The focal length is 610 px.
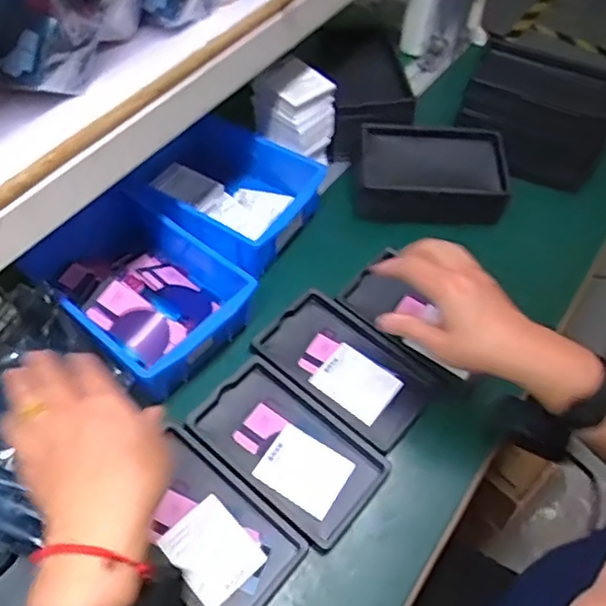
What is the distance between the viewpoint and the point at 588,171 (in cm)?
69.6

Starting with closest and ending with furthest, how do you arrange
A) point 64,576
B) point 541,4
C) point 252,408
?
point 64,576 → point 252,408 → point 541,4

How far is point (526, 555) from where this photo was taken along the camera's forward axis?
1.220 m

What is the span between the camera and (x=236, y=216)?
0.664 m

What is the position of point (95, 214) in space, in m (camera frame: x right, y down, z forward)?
(-0.208, -0.089, 0.606)

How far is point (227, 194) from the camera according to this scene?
664mm

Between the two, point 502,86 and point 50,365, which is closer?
point 50,365

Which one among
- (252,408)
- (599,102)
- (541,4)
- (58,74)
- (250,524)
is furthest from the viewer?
(541,4)

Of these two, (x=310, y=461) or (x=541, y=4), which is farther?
(x=541, y=4)

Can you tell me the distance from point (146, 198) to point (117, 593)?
15.21 inches

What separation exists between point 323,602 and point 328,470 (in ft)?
0.336

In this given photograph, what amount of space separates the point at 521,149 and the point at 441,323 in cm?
30.9

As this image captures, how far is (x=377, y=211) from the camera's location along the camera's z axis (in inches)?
26.60

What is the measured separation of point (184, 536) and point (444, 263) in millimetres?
301

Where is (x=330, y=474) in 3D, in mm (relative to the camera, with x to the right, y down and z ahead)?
(24, 146, 514)

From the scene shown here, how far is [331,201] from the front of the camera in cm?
67.8

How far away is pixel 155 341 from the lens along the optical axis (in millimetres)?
544

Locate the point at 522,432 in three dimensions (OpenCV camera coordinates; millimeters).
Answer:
(176, 104, 485)

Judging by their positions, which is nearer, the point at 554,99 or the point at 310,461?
the point at 310,461

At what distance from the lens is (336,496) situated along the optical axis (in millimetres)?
500

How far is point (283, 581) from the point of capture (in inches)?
18.16

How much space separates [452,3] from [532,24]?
5.385 ft

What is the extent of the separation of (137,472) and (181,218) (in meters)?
0.309
